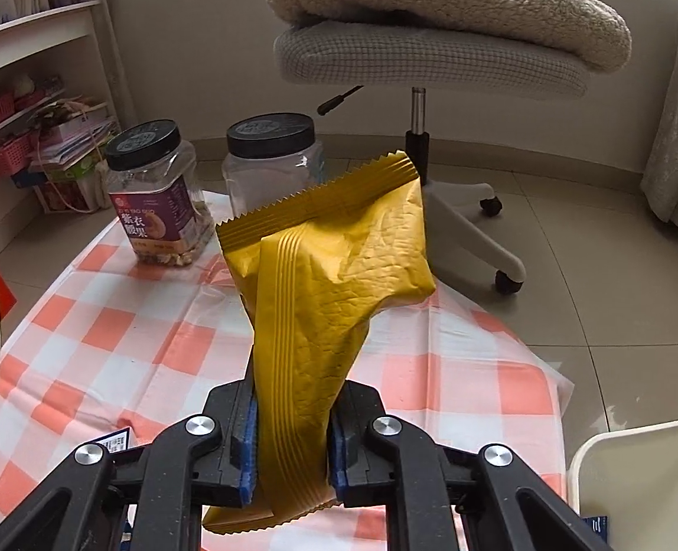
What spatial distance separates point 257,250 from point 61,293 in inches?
18.00

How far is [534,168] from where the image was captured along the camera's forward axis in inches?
44.91

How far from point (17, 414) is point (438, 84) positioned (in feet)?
2.008

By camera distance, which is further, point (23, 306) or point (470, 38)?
point (23, 306)

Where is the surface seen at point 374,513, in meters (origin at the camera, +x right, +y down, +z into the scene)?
(0.030, 0.170, 0.220)

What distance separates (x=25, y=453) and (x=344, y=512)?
0.308 m

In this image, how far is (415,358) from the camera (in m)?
0.322

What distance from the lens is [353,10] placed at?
37.3 centimetres

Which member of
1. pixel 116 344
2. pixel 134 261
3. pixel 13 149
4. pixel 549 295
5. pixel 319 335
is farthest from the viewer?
pixel 13 149

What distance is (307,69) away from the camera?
37.2cm

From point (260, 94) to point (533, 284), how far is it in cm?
101.8

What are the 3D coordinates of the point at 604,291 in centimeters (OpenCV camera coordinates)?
(66.7, 4.3, 73.0)

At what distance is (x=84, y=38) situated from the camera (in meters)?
0.849

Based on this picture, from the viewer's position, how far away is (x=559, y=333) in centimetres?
65.3

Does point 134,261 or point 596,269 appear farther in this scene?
point 596,269

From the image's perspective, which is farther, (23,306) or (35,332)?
(23,306)

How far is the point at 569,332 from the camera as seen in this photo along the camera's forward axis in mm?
653

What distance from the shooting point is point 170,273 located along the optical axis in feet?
1.373

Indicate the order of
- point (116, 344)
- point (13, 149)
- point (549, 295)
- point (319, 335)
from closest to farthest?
point (319, 335) < point (116, 344) < point (549, 295) < point (13, 149)

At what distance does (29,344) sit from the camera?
1.067 feet

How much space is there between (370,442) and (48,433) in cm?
35.2

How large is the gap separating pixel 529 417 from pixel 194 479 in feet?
0.976

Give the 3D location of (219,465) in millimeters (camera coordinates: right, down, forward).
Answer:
(-25, 41, 68)
